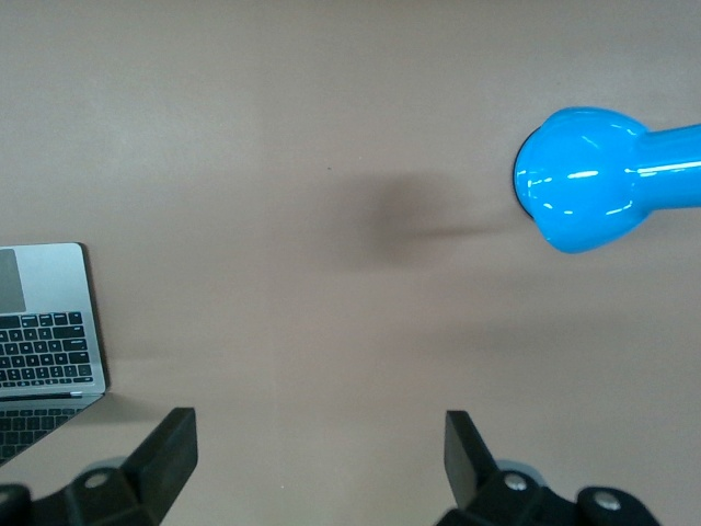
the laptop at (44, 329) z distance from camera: 56.0 cm.
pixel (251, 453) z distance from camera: 61.2 cm.
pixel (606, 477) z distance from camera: 63.8 cm.
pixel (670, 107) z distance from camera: 54.4 cm.
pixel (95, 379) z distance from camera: 57.7 cm.
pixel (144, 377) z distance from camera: 58.6 cm.
